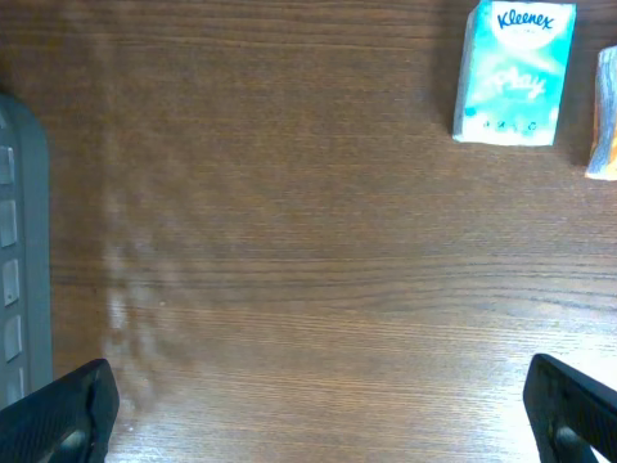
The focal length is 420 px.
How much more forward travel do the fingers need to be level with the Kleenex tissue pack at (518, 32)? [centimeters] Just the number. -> 18.0
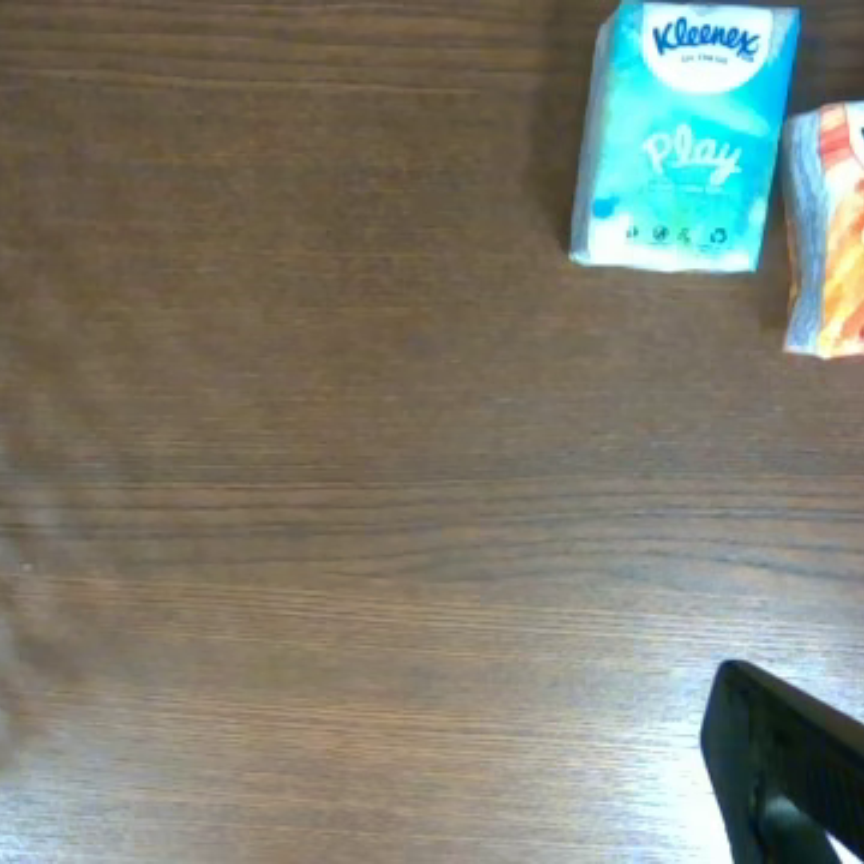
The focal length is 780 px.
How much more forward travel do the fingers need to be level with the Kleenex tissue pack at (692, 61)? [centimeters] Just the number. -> 18.0
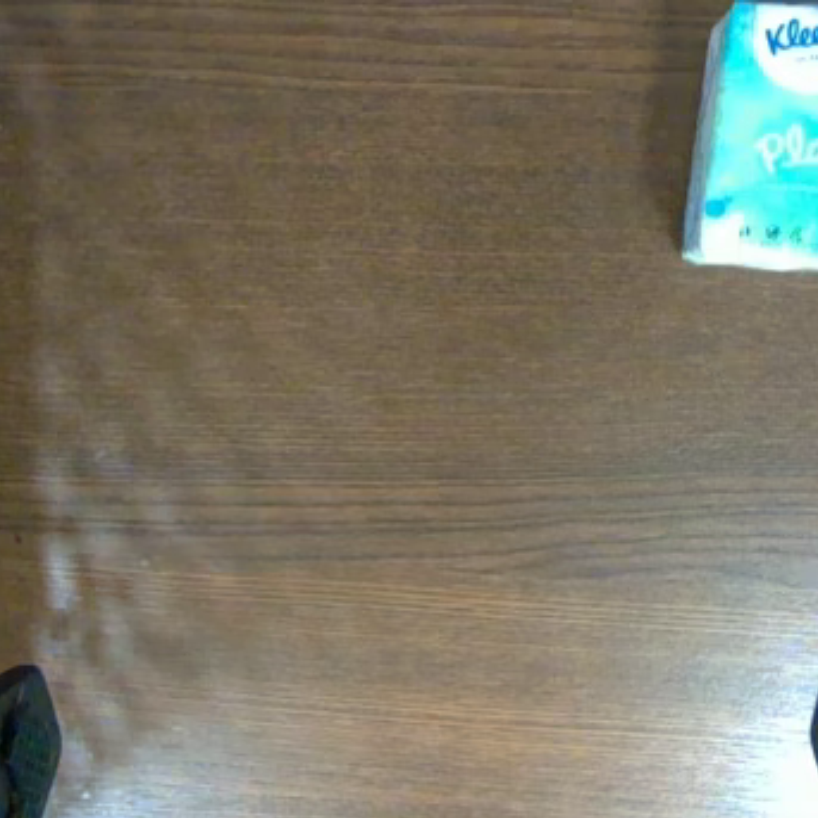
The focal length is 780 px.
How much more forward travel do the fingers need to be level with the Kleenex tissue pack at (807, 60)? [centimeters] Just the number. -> 18.0
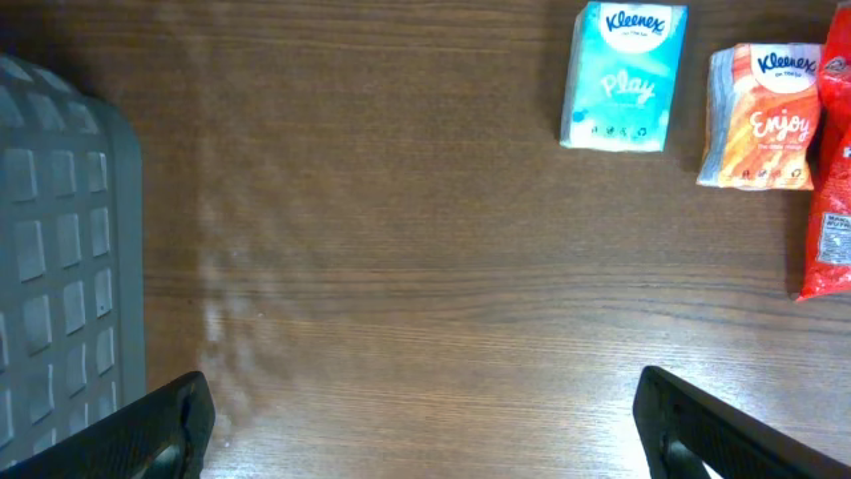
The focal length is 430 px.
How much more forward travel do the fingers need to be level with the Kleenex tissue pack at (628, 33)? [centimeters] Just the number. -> 18.0
